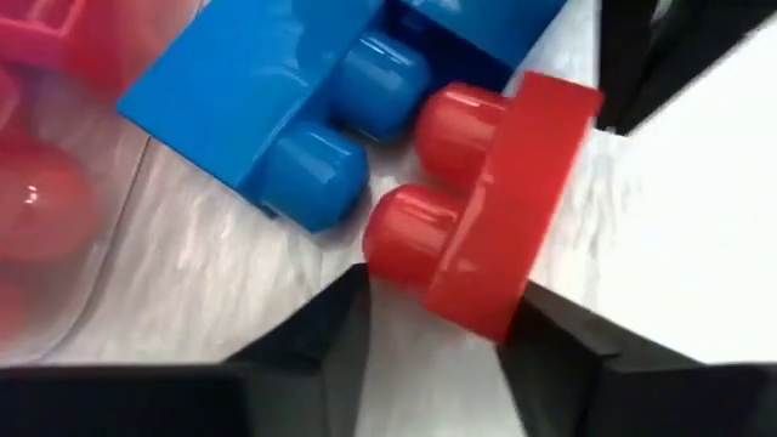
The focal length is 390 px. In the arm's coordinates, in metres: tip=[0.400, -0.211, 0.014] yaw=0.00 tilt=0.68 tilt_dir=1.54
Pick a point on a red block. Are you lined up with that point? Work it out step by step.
Red block: at (504, 196)
Going straight down, the gripper lands at: (425, 283)
Gap right in the picture ≈ 0.013 m
Gap up in the picture ≈ 0.013 m
Picture right, in the arm's axes = (cos(yaw), sin(yaw)) = (cos(0.00), sin(0.00)) = (1.000, 0.000)
Picture up, in the arm's axes = (-sin(yaw), cos(yaw)) = (0.000, 1.000)
Move = gap right * picture right + gap up * picture up = 0.013 * (1.000, 0.000) + 0.013 * (0.000, 1.000) = (0.013, 0.013) m
Goal = tip + move = (0.400, -0.211) + (0.013, 0.013) = (0.413, -0.198) m
Length of the move = sqrt(0.013^2 + 0.013^2) = 0.018 m
Lined up (within 0.02 m)? 0.018 < 0.02, so yes
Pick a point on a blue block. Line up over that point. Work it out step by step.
Blue block: at (293, 85)
Going straight down, the gripper lands at: (425, 283)
Gap right in the picture ≈ -0.035 m
Gap up in the picture ≈ 0.045 m
Picture right, in the arm's axes = (cos(yaw), sin(yaw)) = (cos(0.00), sin(0.00)) = (1.000, 0.000)
Picture up, in the arm's axes = (-sin(yaw), cos(yaw)) = (0.000, 1.000)
Move = gap right * picture right + gap up * picture up = -0.035 * (1.000, 0.000) + 0.045 * (0.000, 1.000) = (-0.035, 0.045) m
Goal = tip + move = (0.400, -0.211) + (-0.035, 0.045) = (0.365, -0.166) m
Length of the move = sqrt((-0.035)^2 + 0.045^2) = 0.057 m
Lined up before the move (within 0.02 m)? 0.057 >= 0.02, so no
